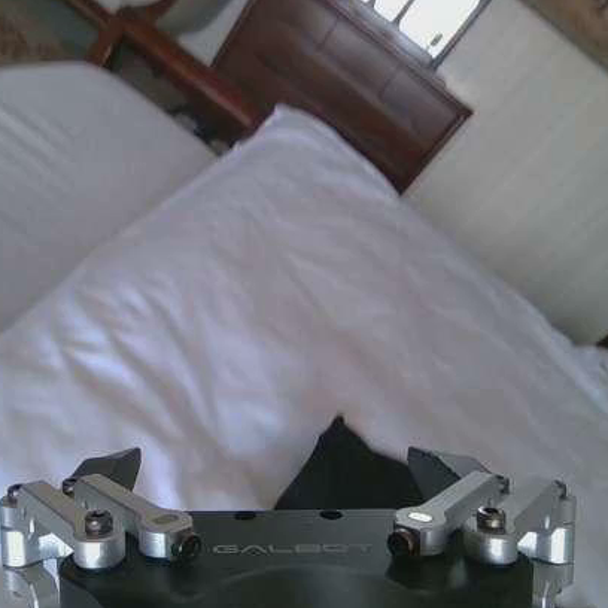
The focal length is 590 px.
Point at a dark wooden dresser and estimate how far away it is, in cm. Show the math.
Position in the image: (298, 49)
Edge pixels: (247, 7), (429, 158)
Apparent span = √((429 − 247)² + (158 − 7)²) = 236 px
Actual span ≈ 110.4 cm
Depth = focal length × actual span ÷ apparent span = 590 × 110.4 ÷ 236 = 276.0 cm
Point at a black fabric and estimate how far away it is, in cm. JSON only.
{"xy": [346, 474], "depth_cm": 47.9}
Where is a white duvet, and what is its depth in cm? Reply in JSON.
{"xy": [282, 298], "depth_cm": 66.5}
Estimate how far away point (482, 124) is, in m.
3.103
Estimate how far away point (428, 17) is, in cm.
292.0
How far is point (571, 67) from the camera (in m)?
2.910
